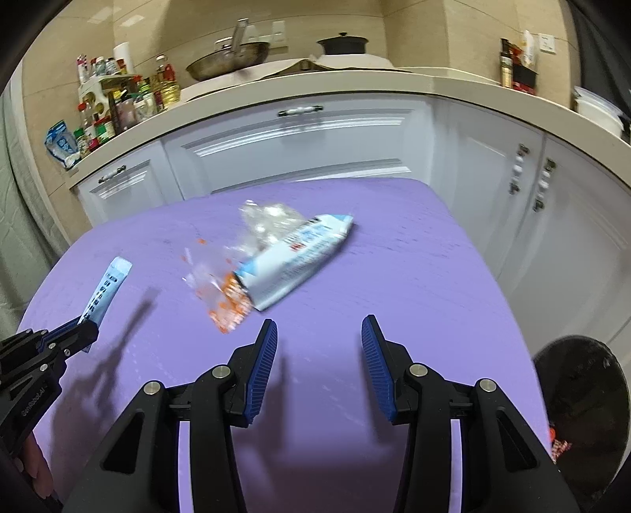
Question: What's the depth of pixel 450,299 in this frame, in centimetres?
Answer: 16.3

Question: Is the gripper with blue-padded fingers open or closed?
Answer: The gripper is open, with a gap between its fingers.

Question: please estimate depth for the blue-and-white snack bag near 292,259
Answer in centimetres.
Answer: 17.4

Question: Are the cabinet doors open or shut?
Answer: Shut

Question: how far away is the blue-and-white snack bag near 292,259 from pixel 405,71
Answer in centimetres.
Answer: 71.8

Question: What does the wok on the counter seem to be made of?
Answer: The wok seems to be made of metal.

